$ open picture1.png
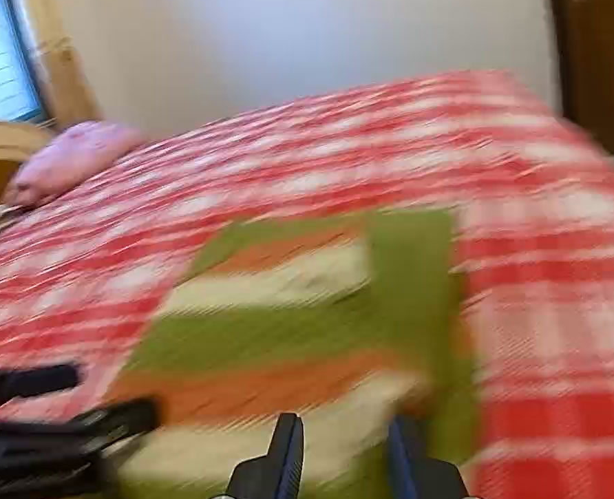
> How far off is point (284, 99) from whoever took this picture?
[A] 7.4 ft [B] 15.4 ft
A
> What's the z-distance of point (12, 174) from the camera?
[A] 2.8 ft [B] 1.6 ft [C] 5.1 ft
C
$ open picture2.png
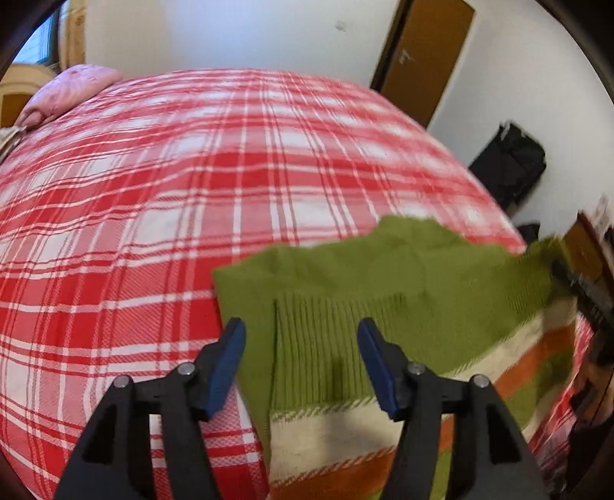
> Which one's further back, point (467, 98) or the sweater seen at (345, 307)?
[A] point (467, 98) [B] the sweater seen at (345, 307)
A
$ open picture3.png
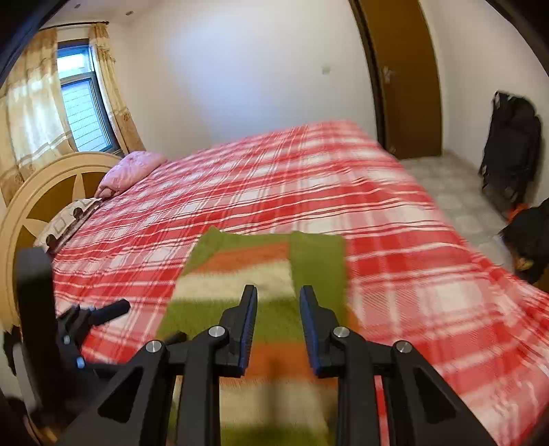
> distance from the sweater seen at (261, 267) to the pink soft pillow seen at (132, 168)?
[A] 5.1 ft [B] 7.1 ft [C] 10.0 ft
A
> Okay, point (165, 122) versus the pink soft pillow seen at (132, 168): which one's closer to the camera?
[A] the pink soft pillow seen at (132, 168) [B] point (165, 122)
A
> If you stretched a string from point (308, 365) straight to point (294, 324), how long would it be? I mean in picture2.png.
0.1 ft
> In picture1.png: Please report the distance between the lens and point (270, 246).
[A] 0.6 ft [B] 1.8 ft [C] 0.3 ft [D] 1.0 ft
D
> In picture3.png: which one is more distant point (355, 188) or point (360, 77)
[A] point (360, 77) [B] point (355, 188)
A
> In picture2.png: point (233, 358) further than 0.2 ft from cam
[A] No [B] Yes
B
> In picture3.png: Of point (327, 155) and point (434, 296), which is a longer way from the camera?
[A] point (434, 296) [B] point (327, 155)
B
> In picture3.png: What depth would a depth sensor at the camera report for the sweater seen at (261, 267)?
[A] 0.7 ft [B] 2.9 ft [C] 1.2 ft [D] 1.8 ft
A
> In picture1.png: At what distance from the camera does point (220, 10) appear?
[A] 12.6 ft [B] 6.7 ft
B
